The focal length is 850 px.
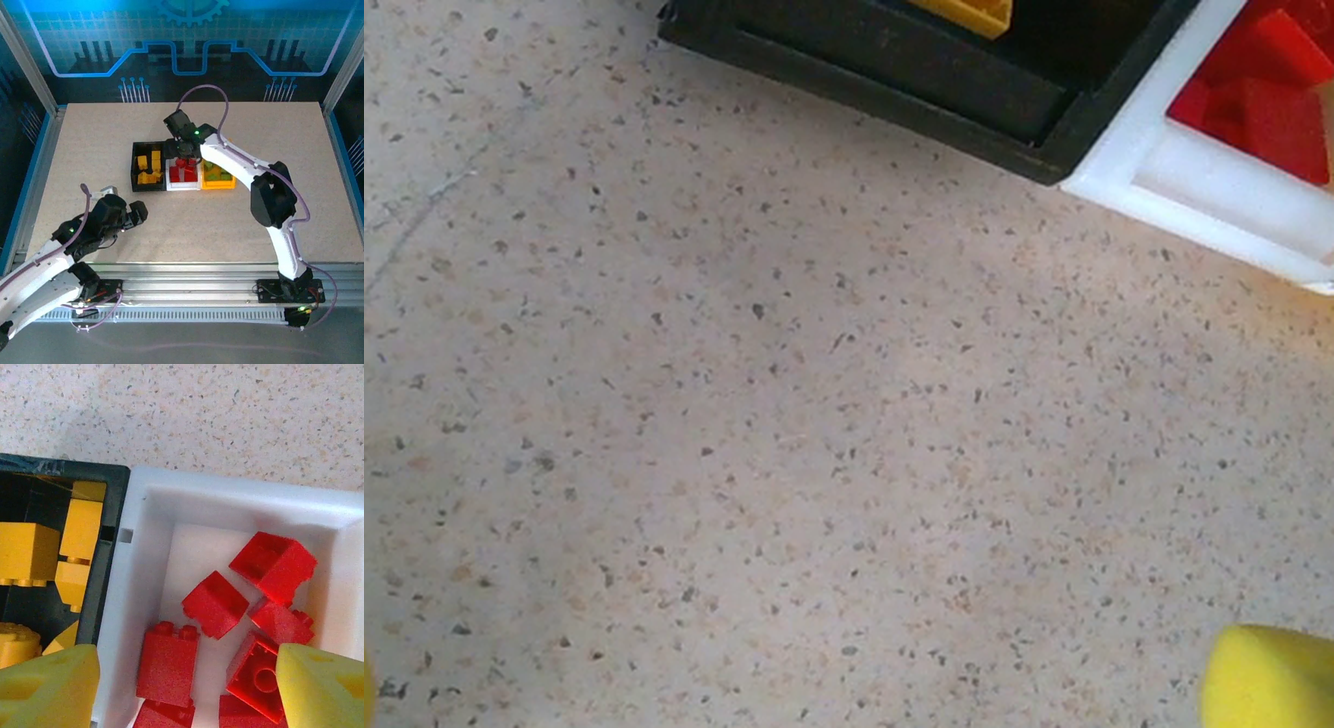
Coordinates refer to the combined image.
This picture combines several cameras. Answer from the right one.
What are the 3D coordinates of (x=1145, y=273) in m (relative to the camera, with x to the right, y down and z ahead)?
(0.100, -0.031, 0.296)

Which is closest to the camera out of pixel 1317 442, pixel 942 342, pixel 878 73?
pixel 878 73

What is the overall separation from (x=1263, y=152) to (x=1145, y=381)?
0.265 feet

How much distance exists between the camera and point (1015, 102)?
226 millimetres

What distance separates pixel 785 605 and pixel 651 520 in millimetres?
42

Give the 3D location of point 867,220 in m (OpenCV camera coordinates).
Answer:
(0.005, -0.041, 0.244)

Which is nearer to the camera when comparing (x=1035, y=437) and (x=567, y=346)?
(x=567, y=346)

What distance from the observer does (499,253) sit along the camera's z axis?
0.193 m

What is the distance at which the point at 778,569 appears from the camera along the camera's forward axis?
0.217 metres

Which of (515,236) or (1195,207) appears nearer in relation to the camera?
(515,236)

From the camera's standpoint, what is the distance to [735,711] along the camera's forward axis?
0.677ft

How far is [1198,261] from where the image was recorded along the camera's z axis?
0.309 m

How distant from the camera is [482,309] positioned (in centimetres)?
18.9

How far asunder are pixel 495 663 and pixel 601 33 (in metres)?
0.156

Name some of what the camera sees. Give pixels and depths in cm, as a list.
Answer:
- black bin [901,53]: 21.1 cm

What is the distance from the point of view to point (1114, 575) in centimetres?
27.2

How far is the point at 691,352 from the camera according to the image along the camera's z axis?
21.3 cm
